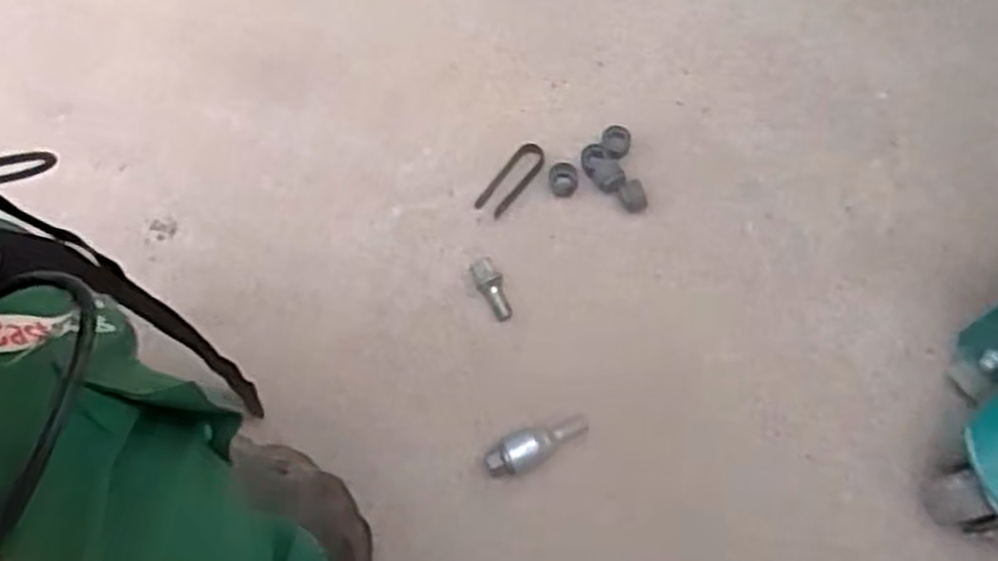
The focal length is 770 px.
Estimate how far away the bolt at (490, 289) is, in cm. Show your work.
Endpoints: (475, 260), (511, 316)
Physical size ≈ 5.4 cm
Size in the image = √((511 - 475)² + (316 - 260)²) = 67 px
Distance from the camera = focal length · physical size / size in the image = 770 · 5.4 / 67 = 62.1 cm
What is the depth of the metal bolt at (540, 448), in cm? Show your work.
Endpoints: (485, 468), (587, 418)
Physical size ≈ 8.3 cm
Size in the image = √((587 - 485)² + (468 - 418)²) = 114 px
Distance from the camera = focal length · physical size / size in the image = 770 · 8.3 / 114 = 56.1 cm
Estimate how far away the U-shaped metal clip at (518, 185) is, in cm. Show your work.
Endpoints: (534, 143), (480, 209)
Physical size ≈ 7.6 cm
Size in the image = √((534 - 480)² + (209 - 143)²) = 85 px
Distance from the camera = focal length · physical size / size in the image = 770 · 7.6 / 85 = 68.8 cm
